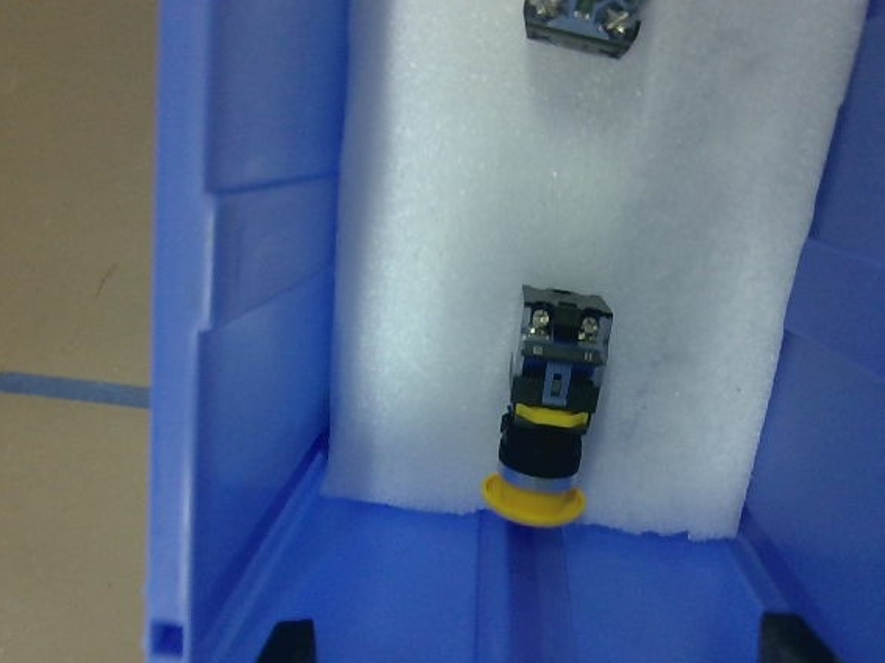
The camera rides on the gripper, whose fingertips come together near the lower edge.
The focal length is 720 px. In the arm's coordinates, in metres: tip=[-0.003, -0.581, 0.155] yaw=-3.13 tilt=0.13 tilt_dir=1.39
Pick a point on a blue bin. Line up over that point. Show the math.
Blue bin: pixel (472, 629)
Spot straight below the gripper: (519, 479)
Gap right in the image ~ -0.015 m
Gap up in the image ~ -0.037 m
Image right, in the arm's axes = (cos(yaw), sin(yaw)) = (cos(-3.13), sin(-3.13)) = (-1.000, -0.012)
Image up, in the arm's axes = (-sin(yaw), cos(yaw)) = (0.012, -1.000)
Move = gap right * image right + gap up * image up = -0.015 * (-1.000, -0.012) + (-0.037) * (0.012, -1.000) = (0.015, 0.037) m
Goal = tip + move = (-0.003, -0.581) + (0.015, 0.037) = (0.012, -0.544) m
Distance to move = sqrt(0.015**2 + 0.037**2) = 0.040 m
Lined up before the move (within 0.02 m)? 0.040 >= 0.02, so no
